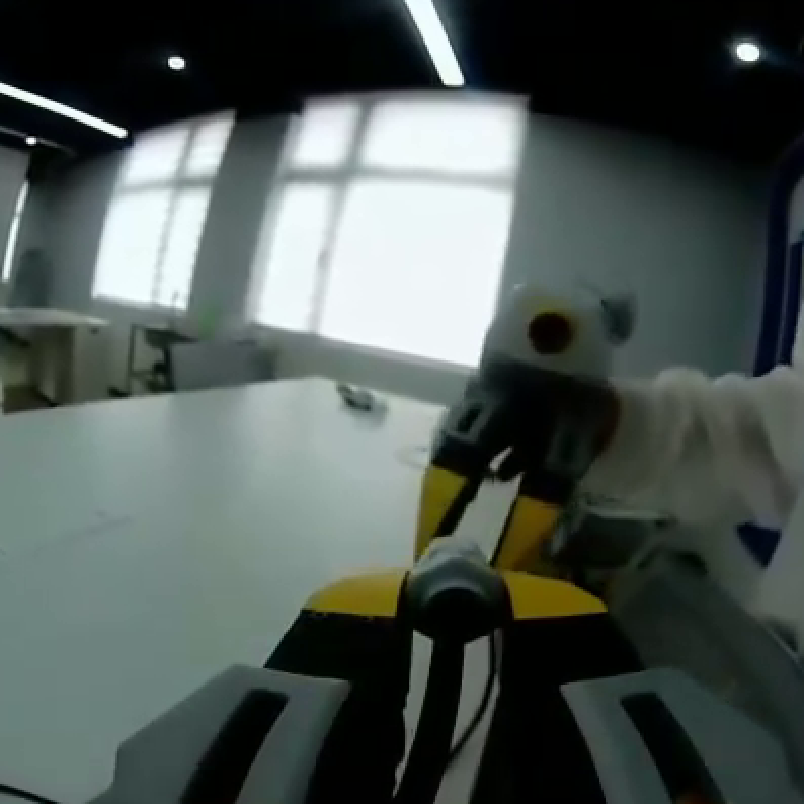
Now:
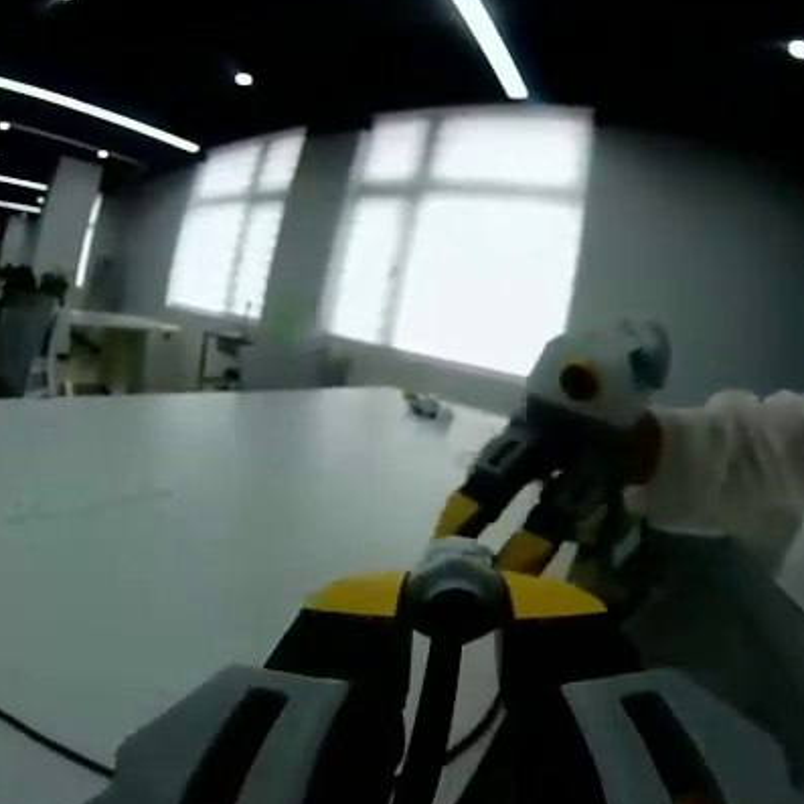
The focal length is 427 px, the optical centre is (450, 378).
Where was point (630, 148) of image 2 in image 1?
[564, 136]
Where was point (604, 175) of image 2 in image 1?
[537, 162]
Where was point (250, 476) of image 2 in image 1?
[202, 491]
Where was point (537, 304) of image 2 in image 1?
[465, 291]
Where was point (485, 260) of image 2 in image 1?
[413, 246]
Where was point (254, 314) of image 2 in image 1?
[180, 305]
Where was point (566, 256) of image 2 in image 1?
[495, 243]
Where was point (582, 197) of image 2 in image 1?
[513, 184]
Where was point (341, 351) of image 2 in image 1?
[268, 341]
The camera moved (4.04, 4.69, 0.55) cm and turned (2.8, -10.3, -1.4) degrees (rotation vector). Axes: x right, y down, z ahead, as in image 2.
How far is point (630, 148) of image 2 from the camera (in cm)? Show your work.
Same point in image 1: (564, 136)
Lens distortion: too large to triangulate
Depth ≈ 213.4 cm
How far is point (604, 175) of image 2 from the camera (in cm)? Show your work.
Same point in image 1: (537, 162)
Lens distortion: too large to triangulate
Depth ≈ 220.9 cm
